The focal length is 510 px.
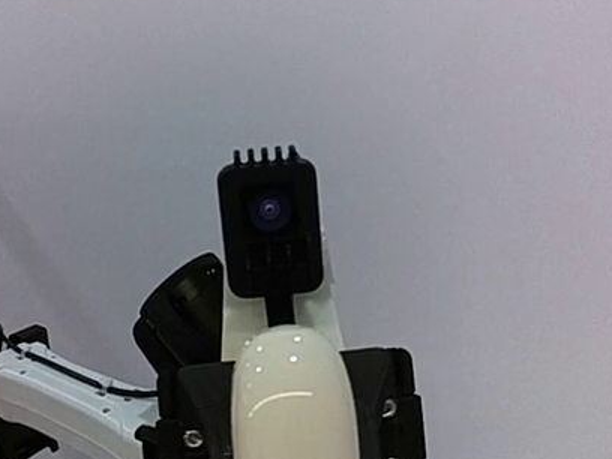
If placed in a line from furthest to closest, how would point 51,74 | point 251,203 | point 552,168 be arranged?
point 51,74 → point 552,168 → point 251,203

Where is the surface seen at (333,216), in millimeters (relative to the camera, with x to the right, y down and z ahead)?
(31, -14, 572)

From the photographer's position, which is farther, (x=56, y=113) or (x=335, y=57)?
(x=56, y=113)

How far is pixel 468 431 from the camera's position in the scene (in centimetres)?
58.8

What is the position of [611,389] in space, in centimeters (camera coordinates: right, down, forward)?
(40.0, 20.6, 56.5)

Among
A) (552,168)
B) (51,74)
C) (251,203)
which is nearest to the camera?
(251,203)

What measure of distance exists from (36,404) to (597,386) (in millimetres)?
630

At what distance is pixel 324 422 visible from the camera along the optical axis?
0.267ft

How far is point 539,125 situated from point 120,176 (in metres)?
0.49

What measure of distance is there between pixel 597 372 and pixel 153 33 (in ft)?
2.27

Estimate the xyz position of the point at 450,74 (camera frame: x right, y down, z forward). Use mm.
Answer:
(162, -173, 540)

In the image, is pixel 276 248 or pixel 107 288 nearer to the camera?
pixel 276 248

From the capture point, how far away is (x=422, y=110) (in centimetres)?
54.8

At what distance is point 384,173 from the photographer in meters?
0.56

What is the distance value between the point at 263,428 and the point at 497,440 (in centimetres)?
61.2

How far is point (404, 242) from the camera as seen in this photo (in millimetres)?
568

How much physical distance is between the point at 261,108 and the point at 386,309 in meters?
0.27

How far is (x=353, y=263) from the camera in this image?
0.58m

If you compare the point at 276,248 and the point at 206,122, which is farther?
the point at 206,122

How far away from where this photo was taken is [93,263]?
60.5cm

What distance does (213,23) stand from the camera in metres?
0.56

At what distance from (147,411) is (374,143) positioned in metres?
0.37

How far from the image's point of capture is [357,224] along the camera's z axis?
570 mm
